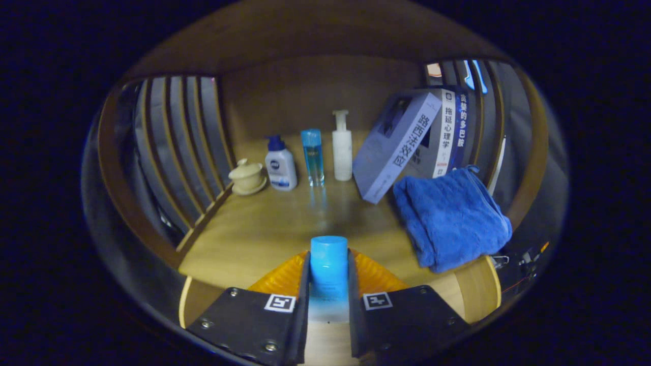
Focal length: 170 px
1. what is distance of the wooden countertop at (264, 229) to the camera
10.2 in
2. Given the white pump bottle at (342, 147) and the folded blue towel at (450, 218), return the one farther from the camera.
the white pump bottle
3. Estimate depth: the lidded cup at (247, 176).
12.9 in
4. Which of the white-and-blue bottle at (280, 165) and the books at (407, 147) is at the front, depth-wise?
the books
